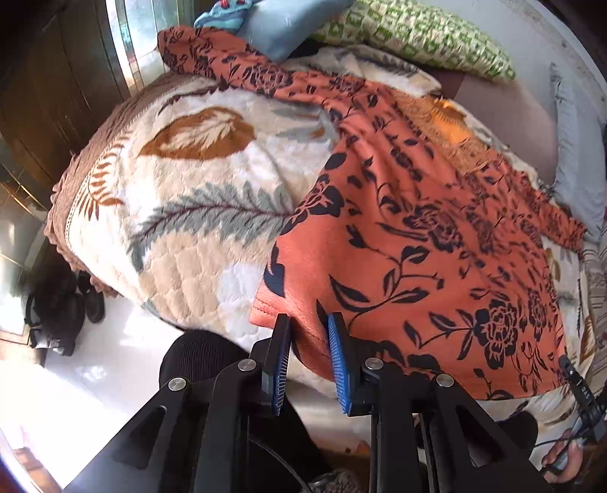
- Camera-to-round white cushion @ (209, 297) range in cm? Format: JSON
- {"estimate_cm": null}
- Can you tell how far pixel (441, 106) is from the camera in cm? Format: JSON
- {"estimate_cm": 35.9}
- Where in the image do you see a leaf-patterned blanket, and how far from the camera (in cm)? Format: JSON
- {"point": [189, 212], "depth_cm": 21.8}
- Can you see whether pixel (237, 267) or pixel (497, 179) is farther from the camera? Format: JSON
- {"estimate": "pixel (497, 179)"}
